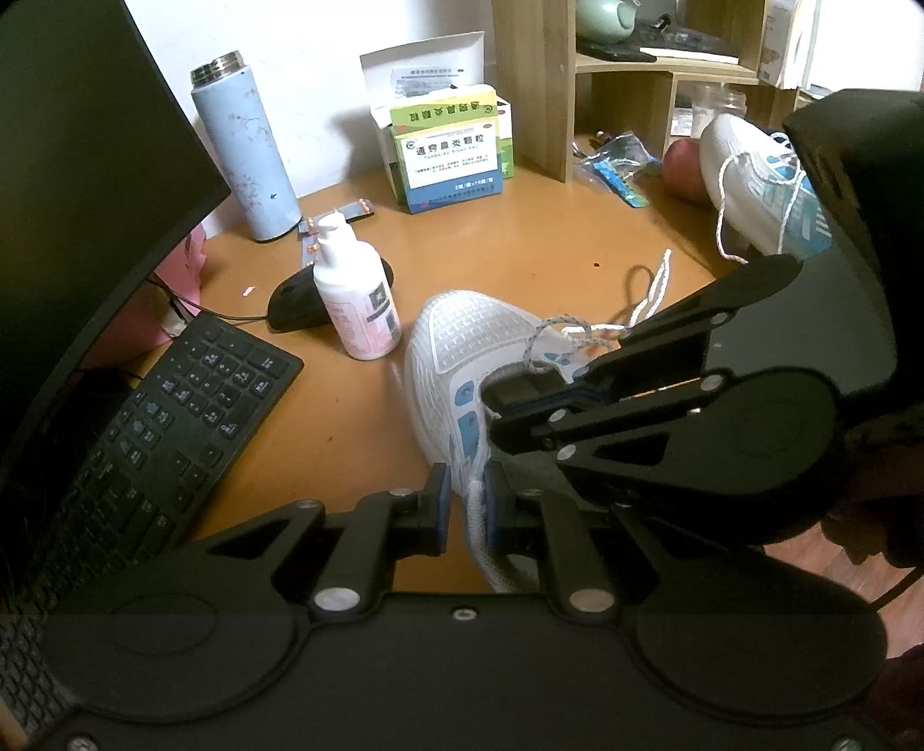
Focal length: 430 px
- A lid slides in horizontally and hides the white shoe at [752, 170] only after hiding the black mouse. From which side of the image does it enter: left or right?
- Left
- If a horizontal line sweeps down the photo from its top edge, which would it touch first, the black mouse or the white shoe?
- The white shoe
- Moving a pointer leftward across the image, is the white bottle at [351, 282] reached after the white shoe?
- Yes
- If the arm reached for the image centre instead of the black mouse, which way would it need to shift to reach the black mouse, left or right?
- Left
